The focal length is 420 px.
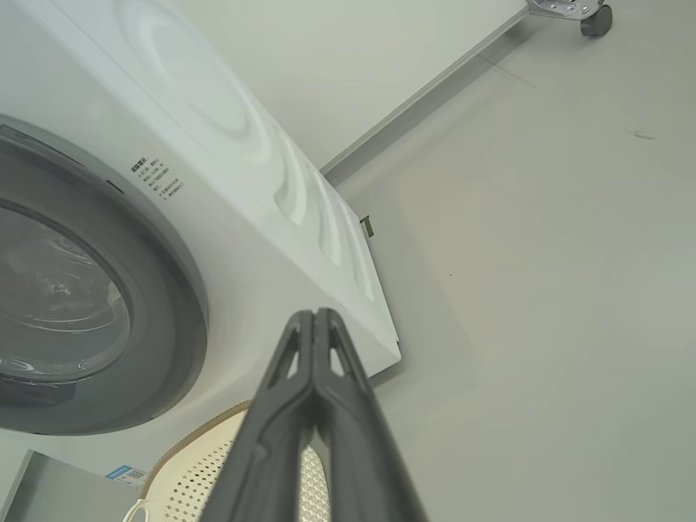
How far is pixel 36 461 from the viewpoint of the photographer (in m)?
1.296

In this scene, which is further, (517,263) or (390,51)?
(390,51)

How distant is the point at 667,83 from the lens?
2.233 ft

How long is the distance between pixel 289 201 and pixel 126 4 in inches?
11.58

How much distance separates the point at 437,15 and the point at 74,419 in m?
1.033

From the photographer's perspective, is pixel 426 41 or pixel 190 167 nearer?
pixel 190 167

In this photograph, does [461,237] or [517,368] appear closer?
[517,368]

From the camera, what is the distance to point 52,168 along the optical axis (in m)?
0.340

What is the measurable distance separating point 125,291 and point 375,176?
28.51 inches

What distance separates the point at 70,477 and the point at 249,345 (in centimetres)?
95.2

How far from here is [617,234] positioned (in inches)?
22.52

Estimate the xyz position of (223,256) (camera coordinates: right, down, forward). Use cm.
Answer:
(-13.9, -0.4, 45.6)

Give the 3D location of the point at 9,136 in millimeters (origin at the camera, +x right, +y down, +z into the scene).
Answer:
(-286, -106, 330)

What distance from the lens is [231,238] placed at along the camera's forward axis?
44.4cm

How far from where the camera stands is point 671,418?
1.359 ft

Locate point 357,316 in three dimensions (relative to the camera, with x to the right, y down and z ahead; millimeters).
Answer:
(10, 72, 546)

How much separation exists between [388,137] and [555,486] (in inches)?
36.17

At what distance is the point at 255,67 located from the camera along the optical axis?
92.5 centimetres

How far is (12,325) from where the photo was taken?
0.546 meters

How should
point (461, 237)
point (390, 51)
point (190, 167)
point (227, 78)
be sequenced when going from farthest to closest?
point (390, 51), point (461, 237), point (227, 78), point (190, 167)

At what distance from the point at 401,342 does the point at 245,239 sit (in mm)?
337

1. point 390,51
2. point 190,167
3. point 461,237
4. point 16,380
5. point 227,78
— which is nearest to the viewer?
point 190,167

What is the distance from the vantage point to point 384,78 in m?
0.997
